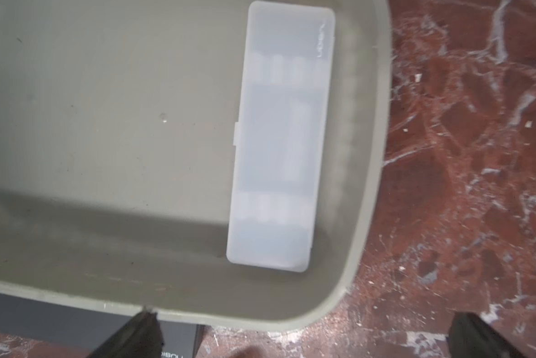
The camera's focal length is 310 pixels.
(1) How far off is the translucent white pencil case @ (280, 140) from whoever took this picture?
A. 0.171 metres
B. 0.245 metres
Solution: B
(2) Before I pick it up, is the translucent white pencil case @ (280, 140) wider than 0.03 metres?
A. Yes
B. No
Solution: A
